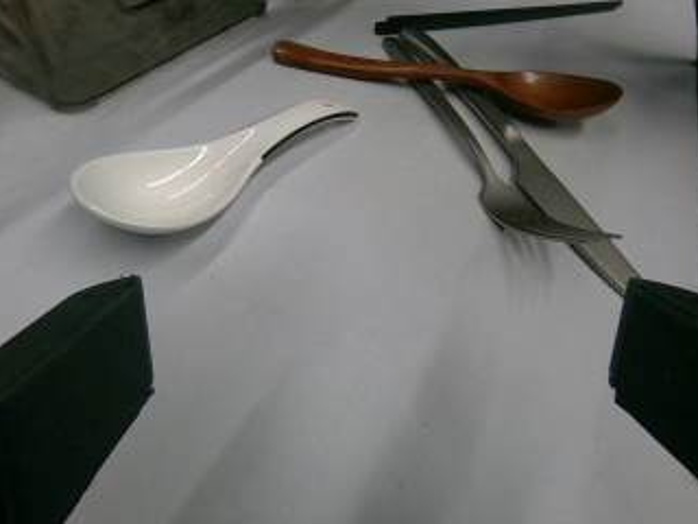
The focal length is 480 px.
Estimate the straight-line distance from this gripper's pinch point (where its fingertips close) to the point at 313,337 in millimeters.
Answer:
44

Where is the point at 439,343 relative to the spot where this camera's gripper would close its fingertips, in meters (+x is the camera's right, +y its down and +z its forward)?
(0.023, 0.020, 0.043)

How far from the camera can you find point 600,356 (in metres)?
0.165

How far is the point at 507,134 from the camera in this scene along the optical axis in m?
0.236

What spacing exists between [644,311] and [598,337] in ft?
0.339

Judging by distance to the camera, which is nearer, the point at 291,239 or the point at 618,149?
the point at 291,239

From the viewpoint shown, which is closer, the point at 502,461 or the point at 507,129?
the point at 502,461

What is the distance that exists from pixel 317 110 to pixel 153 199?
83 millimetres

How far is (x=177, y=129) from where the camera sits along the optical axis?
0.201m

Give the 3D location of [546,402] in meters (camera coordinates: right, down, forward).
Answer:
(0.062, 0.044, 0.150)

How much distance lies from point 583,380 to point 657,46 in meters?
0.323

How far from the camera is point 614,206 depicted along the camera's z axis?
0.726 ft

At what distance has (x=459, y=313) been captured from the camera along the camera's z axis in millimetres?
167

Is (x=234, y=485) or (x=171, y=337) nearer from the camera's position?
(x=234, y=485)

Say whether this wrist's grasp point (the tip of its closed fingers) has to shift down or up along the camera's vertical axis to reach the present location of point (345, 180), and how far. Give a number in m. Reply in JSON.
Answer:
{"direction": "up", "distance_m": 0.042}

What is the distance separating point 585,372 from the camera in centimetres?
16.0

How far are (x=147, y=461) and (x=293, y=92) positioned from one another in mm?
180

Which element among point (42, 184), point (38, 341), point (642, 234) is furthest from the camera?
point (642, 234)

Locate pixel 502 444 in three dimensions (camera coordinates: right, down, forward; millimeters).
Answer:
(45, 53, 139)

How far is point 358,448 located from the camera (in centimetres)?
13.1

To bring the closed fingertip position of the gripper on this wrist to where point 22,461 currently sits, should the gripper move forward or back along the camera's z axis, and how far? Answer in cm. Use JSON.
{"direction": "back", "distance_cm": 6.0}

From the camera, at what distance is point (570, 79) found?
256mm

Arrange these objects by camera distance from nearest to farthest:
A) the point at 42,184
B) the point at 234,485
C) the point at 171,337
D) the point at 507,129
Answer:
the point at 234,485 → the point at 171,337 → the point at 42,184 → the point at 507,129

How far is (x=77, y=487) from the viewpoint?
0.064 metres

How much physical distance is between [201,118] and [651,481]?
212 mm

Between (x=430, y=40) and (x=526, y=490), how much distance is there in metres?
0.251

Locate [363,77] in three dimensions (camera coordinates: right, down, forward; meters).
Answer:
(0.007, -0.098, 0.253)
